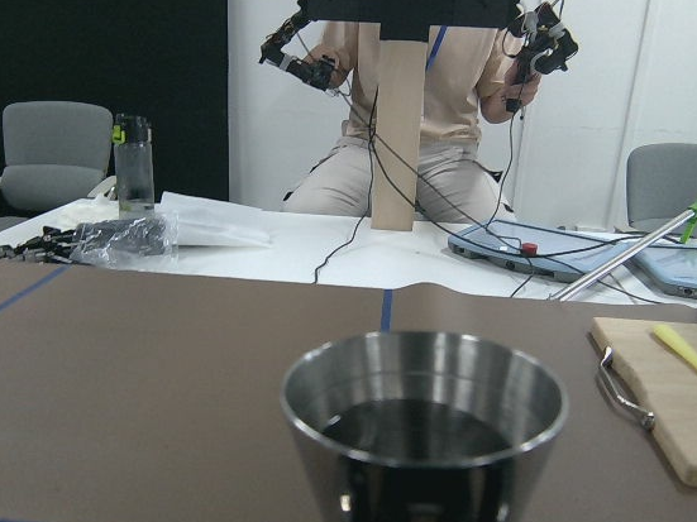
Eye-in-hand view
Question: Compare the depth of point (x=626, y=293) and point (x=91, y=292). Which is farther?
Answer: It's point (x=626, y=293).

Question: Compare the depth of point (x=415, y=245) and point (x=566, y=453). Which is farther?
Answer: It's point (x=415, y=245).

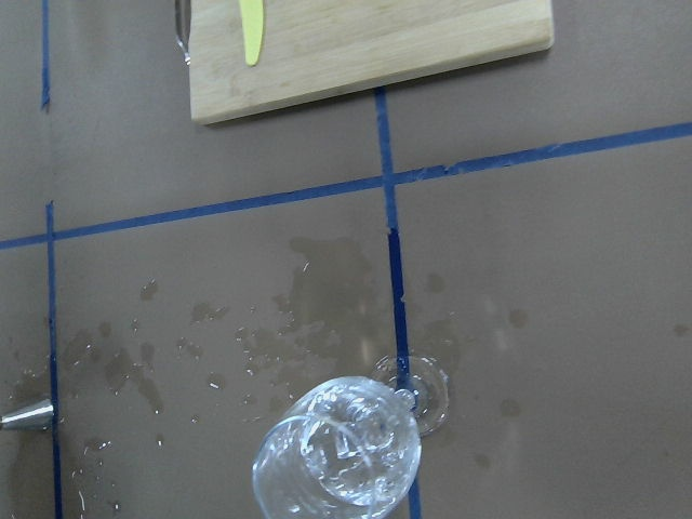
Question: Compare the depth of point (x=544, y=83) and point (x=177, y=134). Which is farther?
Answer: It's point (x=177, y=134).

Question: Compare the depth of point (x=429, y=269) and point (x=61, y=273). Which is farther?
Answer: It's point (x=61, y=273).

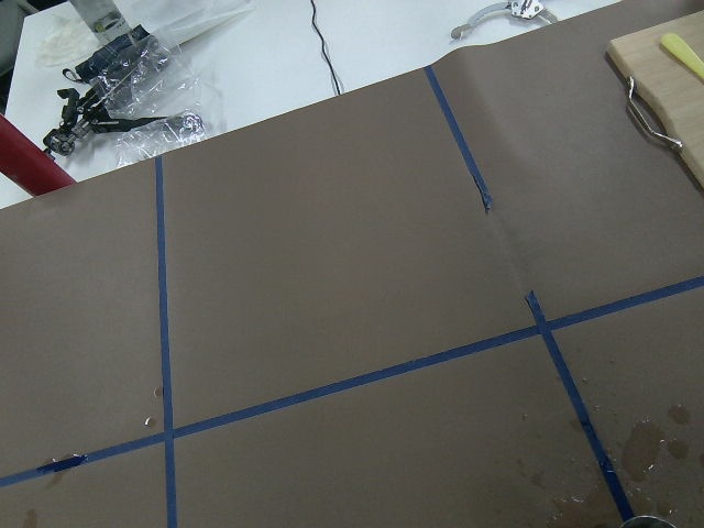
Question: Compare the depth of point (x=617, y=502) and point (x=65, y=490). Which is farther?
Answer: It's point (x=65, y=490).

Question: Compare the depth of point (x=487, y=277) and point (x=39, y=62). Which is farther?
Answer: It's point (x=39, y=62).

